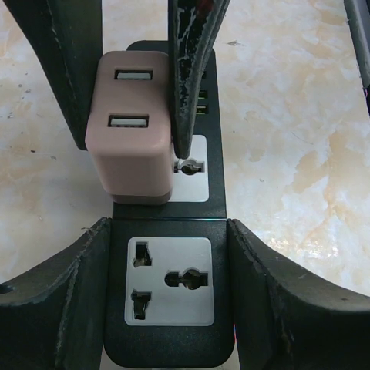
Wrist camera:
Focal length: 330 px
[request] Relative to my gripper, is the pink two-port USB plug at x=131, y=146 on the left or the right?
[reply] left
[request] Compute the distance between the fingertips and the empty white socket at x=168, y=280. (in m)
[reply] 0.025
